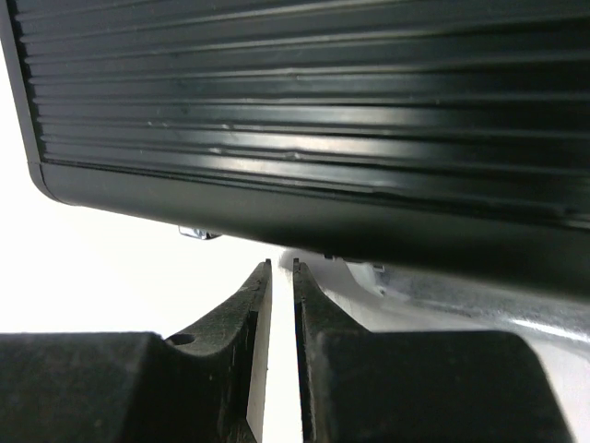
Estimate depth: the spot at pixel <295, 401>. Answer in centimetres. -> The spot at pixel <295, 401> sits about 17.2 cm away.
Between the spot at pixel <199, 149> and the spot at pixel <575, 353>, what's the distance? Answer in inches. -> My estimate is 4.9 in.
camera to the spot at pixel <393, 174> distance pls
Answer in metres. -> 0.059 m or so.
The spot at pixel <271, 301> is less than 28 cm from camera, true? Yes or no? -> Yes
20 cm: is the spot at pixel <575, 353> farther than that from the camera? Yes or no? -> No
